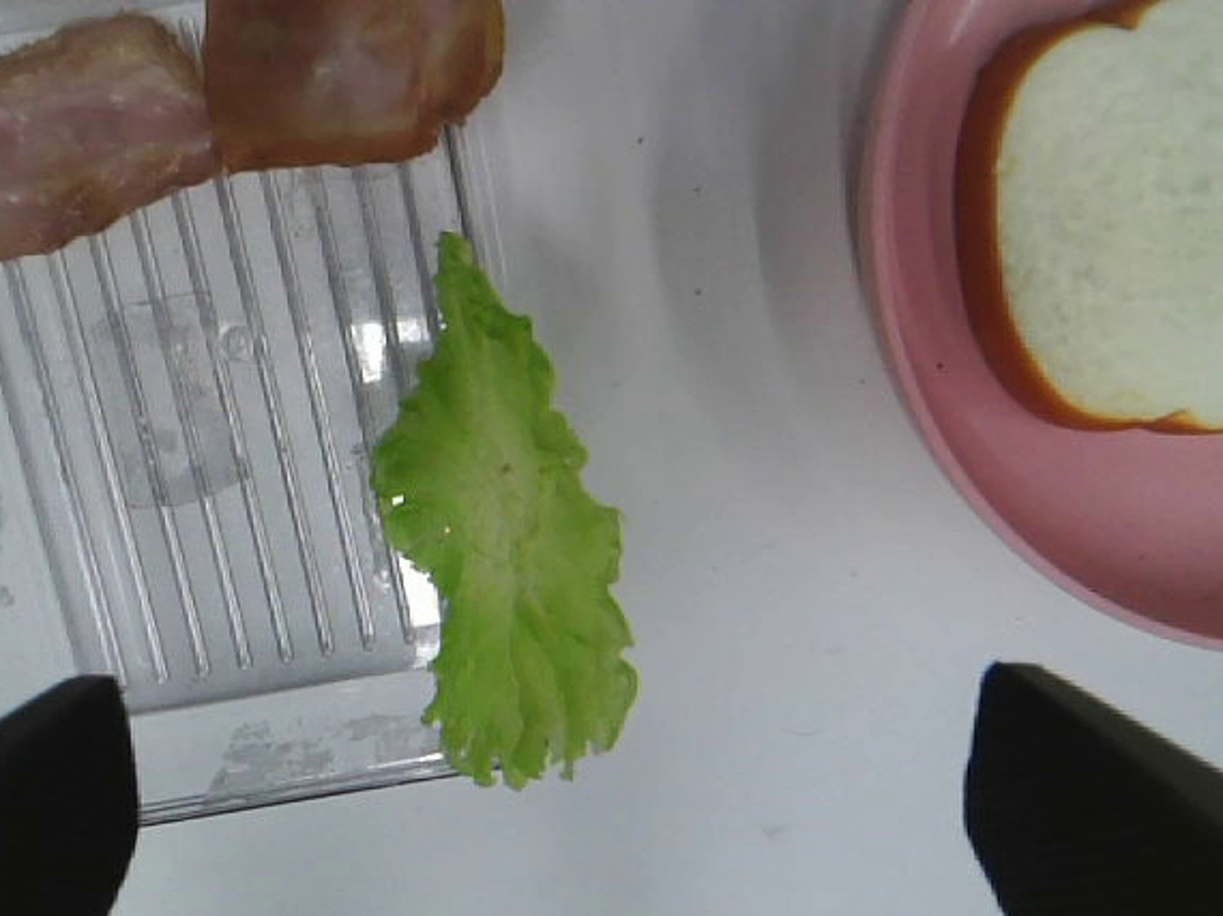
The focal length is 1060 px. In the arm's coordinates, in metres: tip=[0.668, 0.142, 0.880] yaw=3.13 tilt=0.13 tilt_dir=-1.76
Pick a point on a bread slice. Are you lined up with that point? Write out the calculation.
Bread slice: pixel (1101, 134)
Going straight down, the gripper lands at: (534, 543)
Gap right in the picture ≈ 0.126 m
Gap up in the picture ≈ 0.078 m
Picture right, in the arm's axes = (cos(yaw), sin(yaw)) = (cos(3.13), sin(3.13)) = (-1.000, 0.012)
Picture up, in the arm's axes = (-sin(yaw), cos(yaw)) = (-0.012, -1.000)
Move = gap right * picture right + gap up * picture up = 0.126 * (-1.000, 0.012) + 0.078 * (-0.012, -1.000) = (-0.127, -0.076) m
Target = tip + move = (0.668, 0.142) + (-0.127, -0.076) = (0.541, 0.066) m
Length of the move = sqrt((-0.127)^2 + (-0.076)^2) = 0.148 m
Lined up (within 0.02 m)? 0.148 >= 0.02, so no
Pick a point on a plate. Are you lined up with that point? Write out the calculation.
Plate: pixel (1125, 513)
Going straight down, the gripper lands at: (534, 543)
Gap right in the picture ≈ 0.151 m
Gap up in the picture ≈ -0.012 m, ignoring height (the point only appears above the landing spot because of the viewpoint)
Picture right, in the arm's axes = (cos(yaw), sin(yaw)) = (cos(3.13), sin(3.13)) = (-1.000, 0.012)
Picture up, in the arm's axes = (-sin(yaw), cos(yaw)) = (-0.012, -1.000)
Move = gap right * picture right + gap up * picture up = 0.151 * (-1.000, 0.012) + (-0.012) * (-0.012, -1.000) = (-0.151, 0.014) m
Target = tip + move = (0.668, 0.142) + (-0.151, 0.014) = (0.517, 0.156) m
Length of the move = sqrt((-0.151)^2 + 0.014^2) = 0.152 m
Lined up (within 0.02 m)? 0.152 >= 0.02, so no
